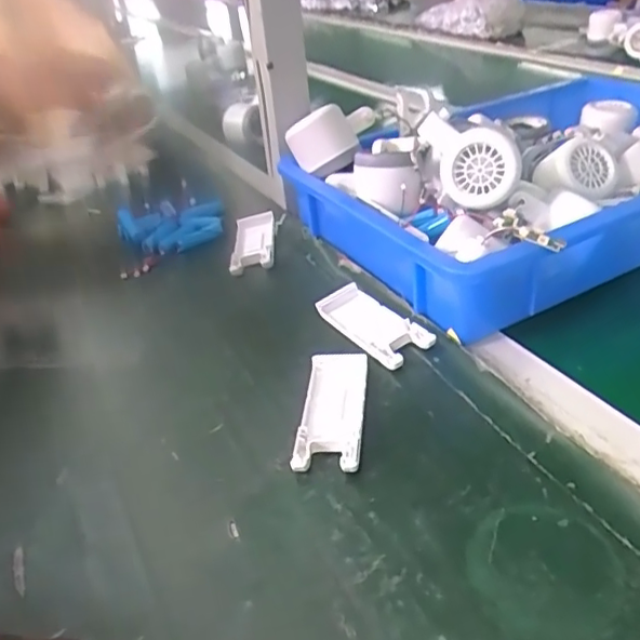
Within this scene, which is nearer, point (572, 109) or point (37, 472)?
point (37, 472)

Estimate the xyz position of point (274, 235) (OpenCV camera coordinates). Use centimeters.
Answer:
(-4.7, -8.6, 63.2)

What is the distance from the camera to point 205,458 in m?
0.391

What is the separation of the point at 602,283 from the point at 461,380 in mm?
167

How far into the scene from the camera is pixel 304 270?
56.7 centimetres

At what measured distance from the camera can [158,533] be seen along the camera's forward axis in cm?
35.1

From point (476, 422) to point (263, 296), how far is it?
23.3cm

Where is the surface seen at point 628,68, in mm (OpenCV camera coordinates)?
(512, -417, 1032)

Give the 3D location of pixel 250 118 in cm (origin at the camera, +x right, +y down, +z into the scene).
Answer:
(-10.3, -29.9, 92.4)

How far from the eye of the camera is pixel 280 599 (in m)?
0.307

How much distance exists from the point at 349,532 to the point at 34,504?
0.193 meters

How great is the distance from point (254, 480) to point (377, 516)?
7.9 cm

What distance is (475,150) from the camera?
0.451 m

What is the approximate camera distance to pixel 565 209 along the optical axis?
0.481 m

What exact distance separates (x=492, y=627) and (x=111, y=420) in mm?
279

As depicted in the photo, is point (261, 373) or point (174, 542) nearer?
point (174, 542)

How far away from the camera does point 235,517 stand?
1.166ft

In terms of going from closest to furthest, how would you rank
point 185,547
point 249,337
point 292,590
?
point 292,590 < point 185,547 < point 249,337

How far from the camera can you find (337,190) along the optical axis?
552mm

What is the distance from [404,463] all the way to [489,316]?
141mm

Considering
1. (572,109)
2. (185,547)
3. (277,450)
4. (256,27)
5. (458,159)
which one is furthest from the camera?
(572,109)

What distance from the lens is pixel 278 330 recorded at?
50.5 centimetres

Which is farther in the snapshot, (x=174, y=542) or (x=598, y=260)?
(x=598, y=260)
